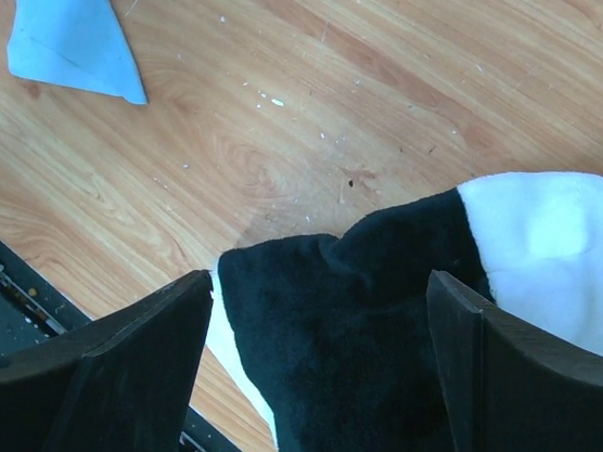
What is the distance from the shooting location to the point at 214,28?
32.1cm

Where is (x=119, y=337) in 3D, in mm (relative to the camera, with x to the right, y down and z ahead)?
(-35, 21, 92)

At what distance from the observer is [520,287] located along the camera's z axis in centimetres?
18.4

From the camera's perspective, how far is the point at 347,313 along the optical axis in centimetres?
21.2

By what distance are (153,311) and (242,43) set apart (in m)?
0.252

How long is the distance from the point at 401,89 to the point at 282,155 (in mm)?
88

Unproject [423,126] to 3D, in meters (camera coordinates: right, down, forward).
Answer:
(0.075, -0.062, 0.282)

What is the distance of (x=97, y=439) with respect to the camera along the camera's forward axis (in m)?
0.082

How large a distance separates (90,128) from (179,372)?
286mm

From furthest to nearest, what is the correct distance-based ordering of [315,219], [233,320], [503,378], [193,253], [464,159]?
[193,253]
[315,219]
[464,159]
[233,320]
[503,378]

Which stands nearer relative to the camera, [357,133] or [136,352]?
[136,352]

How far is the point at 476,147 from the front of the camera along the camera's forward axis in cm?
27.3

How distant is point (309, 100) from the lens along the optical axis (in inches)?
11.93

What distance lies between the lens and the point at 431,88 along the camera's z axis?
0.917ft

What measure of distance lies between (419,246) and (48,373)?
0.542 ft

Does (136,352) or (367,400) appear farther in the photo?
(367,400)

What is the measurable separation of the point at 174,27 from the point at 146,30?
2.2 centimetres

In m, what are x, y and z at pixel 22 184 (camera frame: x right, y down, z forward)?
(-0.215, -0.032, 0.375)

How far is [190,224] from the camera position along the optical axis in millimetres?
333

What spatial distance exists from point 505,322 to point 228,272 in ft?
0.627

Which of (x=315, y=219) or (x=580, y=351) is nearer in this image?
(x=580, y=351)

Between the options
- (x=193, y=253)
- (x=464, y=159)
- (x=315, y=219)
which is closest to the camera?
(x=464, y=159)

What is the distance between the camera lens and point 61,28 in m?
0.358
